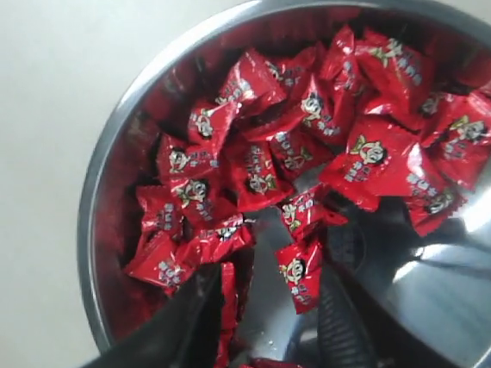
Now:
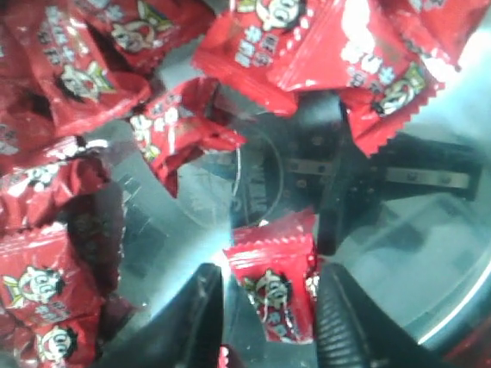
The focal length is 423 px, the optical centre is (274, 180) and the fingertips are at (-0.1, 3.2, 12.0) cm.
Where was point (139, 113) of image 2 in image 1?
[288, 203]
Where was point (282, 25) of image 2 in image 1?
[374, 162]
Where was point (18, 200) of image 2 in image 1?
[210, 245]
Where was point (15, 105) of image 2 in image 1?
[218, 193]
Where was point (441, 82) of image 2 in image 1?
[465, 199]
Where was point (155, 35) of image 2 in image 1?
[304, 163]
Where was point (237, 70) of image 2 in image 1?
[344, 183]
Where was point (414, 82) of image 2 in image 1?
[448, 197]
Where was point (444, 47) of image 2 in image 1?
[465, 180]
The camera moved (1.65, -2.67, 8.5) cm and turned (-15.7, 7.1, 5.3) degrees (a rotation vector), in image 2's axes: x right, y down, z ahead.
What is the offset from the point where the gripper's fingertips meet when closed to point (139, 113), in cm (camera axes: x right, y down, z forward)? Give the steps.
Same point in image 1: (288, 203)
Lens distortion: small
Corrected for the turn = (288, 203) rotated by (15.7, -7.1, -5.3) degrees = (232, 86)
Parallax in x = 232 - 139 = 93 px
Pixels from centre = 232 - 274 = -42 px
Depth = (focal length · move right - pixels from centre · move ahead) / parallax = (423 · 1.65 - (-42) · 8.5) / 93 = (697.95 - (-357)) / 93 = 1054.95 / 93 = 11.3 cm
Right of the camera = (x - centre x) · depth / focal length = (139 - 274) · 11.3 / 423 = -3.6 cm
Down from the camera = (y - centre y) · depth / focal length = (113 - 180) · 11.3 / 423 = -1.8 cm
From the fingertips = (right, down, depth) - fingertips = (-3.6, -1.8, 11.3) - (-0.1, 3.2, 12.0) = (-3.5, -5.0, -0.7) cm
Between the fingers? no
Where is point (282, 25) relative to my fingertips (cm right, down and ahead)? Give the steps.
Same point in image 1: (374, 162)
Lens distortion: small
Corrected for the turn = (374, 162) rotated by (15.7, -7.1, -5.3) degrees = (316, 36)
Parallax in x = 316 - 282 = 34 px
Pixels from centre = 316 - 274 = 42 px
Depth = (focal length · move right - pixels from centre · move ahead) / parallax = (423 · 1.65 - 42 · 8.5) / 34 = (697.95 - 357) / 34 = 340.95 / 34 = 10.0 cm
Right of the camera = (x - centre x) · depth / focal length = (282 - 274) · 10.0 / 423 = 0.2 cm
Down from the camera = (y - centre y) · depth / focal length = (25 - 180) · 10.0 / 423 = -3.7 cm
From the fingertips = (right, down, depth) - fingertips = (0.2, -3.7, 10.0) - (-0.1, 3.2, 12.0) = (0.3, -6.9, -2.0) cm
Between the fingers? no
